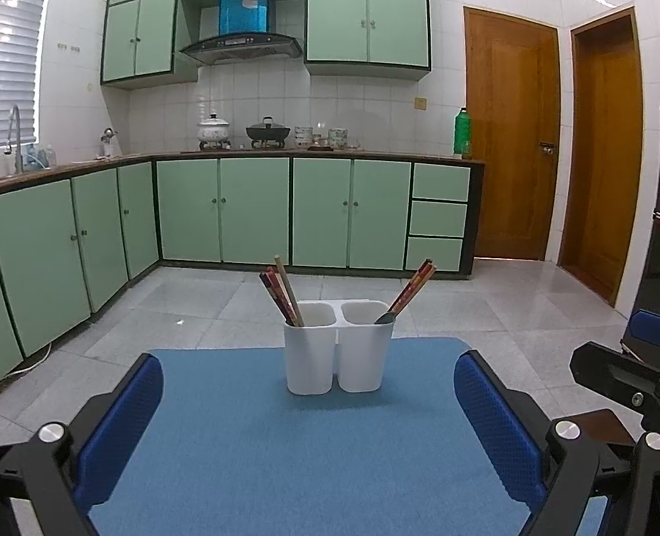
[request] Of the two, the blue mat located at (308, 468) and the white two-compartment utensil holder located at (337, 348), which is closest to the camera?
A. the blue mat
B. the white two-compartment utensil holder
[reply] A
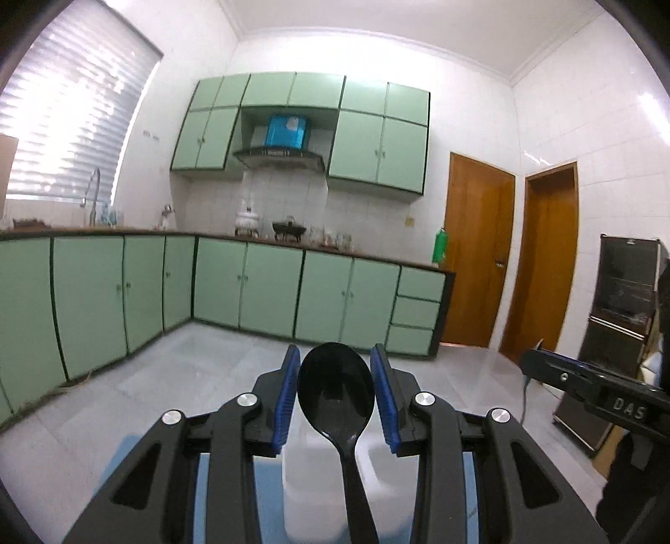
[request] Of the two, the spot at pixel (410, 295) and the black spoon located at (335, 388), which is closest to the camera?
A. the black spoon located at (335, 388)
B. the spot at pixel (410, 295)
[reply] A
